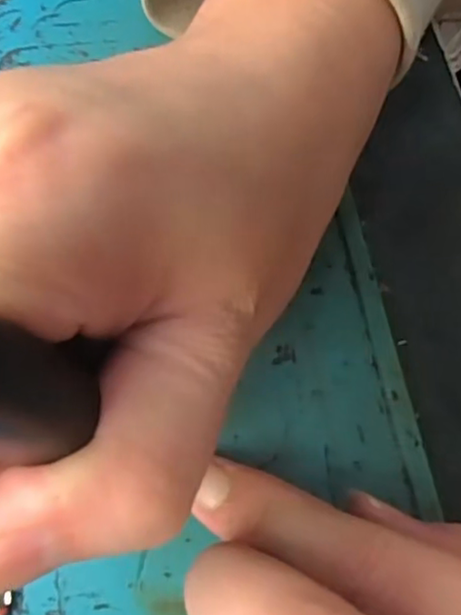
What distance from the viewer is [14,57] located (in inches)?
7.16

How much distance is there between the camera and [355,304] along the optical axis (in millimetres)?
166

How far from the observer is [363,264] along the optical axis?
0.169 m

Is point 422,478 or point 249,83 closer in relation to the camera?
point 249,83

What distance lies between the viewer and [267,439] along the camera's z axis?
0.507ft

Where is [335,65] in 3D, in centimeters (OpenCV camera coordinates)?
(2.2, -5.2, 12.6)

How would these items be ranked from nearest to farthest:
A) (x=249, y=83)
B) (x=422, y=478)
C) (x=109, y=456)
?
1. (x=109, y=456)
2. (x=249, y=83)
3. (x=422, y=478)

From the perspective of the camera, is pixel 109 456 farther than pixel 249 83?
No

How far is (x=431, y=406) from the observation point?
16.3 centimetres

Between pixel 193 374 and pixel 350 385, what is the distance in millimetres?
71

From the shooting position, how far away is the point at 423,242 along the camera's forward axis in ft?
0.573

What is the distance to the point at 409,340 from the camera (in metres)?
0.168

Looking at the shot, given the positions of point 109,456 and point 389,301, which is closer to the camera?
point 109,456

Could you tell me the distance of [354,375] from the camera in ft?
0.527

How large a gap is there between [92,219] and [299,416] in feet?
0.303

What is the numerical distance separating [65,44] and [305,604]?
0.171 meters

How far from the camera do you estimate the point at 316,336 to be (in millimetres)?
163

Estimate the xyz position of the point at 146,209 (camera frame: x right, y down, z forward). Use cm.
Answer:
(-1.2, -1.5, 8.6)

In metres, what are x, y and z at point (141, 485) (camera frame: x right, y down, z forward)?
(-0.013, 0.026, 0.089)

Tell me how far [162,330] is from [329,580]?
0.194 ft

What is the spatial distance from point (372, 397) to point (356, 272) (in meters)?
0.034

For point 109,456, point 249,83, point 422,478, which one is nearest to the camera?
point 109,456
